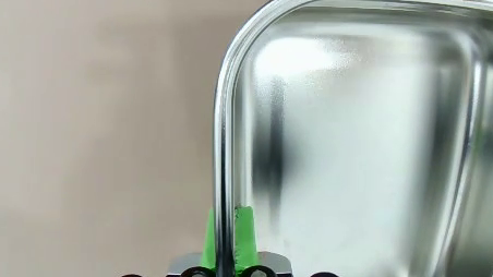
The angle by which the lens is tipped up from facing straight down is 11 degrees.
